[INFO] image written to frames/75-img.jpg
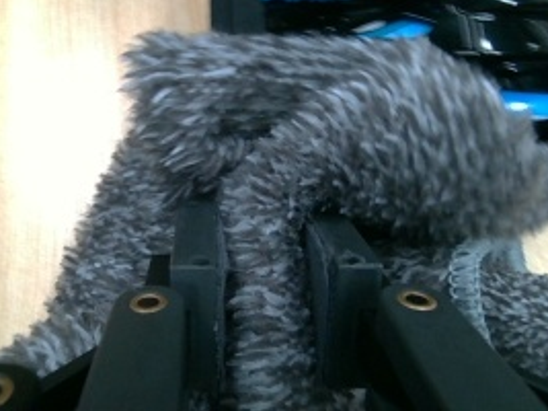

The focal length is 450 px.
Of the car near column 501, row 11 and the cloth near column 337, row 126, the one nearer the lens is the cloth.
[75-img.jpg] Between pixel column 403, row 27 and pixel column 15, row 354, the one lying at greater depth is pixel column 403, row 27.
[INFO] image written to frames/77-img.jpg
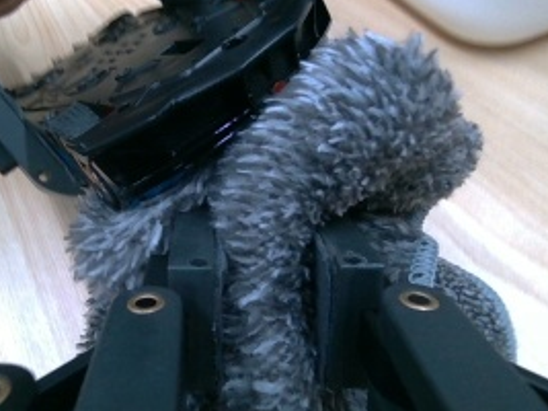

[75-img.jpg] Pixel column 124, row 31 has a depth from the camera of 5.7 inches.
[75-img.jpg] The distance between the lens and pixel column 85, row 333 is 3.3 inches.
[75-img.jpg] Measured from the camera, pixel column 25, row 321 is 4.3 inches away.
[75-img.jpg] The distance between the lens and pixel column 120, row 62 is 5.5 inches.
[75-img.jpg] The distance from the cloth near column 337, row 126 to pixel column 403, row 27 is 2.2 inches.
